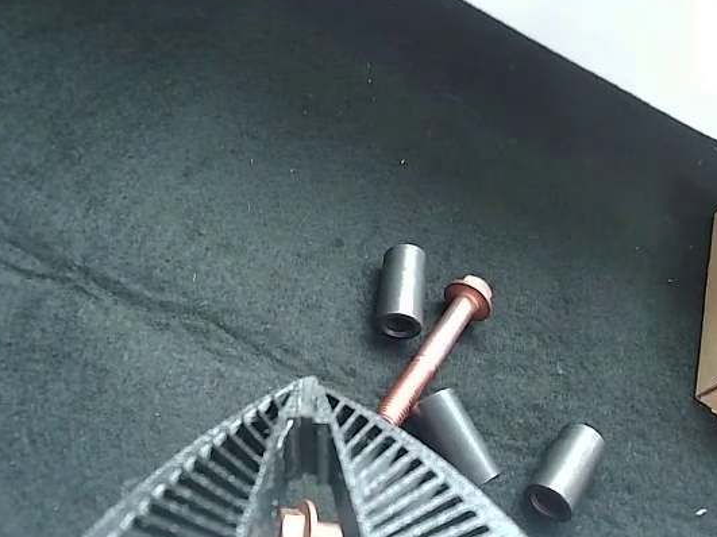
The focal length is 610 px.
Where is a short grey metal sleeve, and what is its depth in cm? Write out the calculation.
Pixel: (399, 316)
Edge pixels: (396, 336), (408, 244)
Span in pixels = sqrt((408 - 396)^2 + (336 - 244)^2) = 93 px
Physical span ≈ 3.5 cm
Depth = focal length * physical span / span in pixels = 610 * 3.5 / 93 = 23.0 cm
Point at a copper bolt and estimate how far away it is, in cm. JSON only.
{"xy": [467, 296], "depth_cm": 23.9}
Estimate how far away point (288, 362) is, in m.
0.207
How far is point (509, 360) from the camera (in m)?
0.247
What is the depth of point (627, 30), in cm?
40.3
